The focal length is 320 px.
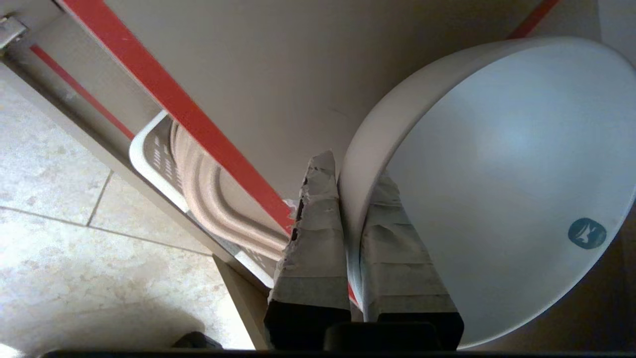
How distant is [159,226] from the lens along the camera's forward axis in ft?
1.93

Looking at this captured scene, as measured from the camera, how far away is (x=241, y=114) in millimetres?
126

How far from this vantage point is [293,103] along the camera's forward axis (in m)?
0.14

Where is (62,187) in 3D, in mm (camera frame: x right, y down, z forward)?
(-402, 7, 501)

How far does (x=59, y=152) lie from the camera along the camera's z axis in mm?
488

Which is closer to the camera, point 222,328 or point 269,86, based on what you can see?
point 269,86

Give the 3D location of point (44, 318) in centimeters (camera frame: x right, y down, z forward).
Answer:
(-45.3, 22.5, 52.7)

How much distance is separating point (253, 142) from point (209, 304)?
25.09 inches

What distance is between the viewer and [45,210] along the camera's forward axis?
0.50 metres

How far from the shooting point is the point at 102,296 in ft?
1.86

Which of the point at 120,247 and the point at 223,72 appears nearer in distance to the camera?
the point at 223,72

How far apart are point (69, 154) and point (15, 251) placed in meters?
0.17

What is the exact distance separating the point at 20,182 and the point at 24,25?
10.35 inches

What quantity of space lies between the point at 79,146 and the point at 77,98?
0.10m

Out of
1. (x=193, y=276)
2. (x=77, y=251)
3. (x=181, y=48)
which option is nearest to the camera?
(x=181, y=48)

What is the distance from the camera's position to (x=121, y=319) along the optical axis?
0.59 meters

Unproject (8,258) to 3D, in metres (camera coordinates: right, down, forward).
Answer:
(-0.473, 0.116, 0.487)

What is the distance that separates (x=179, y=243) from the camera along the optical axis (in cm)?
61.2

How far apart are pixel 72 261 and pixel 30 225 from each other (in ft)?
0.27

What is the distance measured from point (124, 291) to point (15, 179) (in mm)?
251

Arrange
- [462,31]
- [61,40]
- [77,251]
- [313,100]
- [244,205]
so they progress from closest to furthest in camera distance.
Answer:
[313,100]
[462,31]
[244,205]
[61,40]
[77,251]

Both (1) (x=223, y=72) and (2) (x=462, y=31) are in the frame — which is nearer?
(1) (x=223, y=72)

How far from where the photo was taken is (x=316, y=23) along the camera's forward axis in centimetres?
12.9
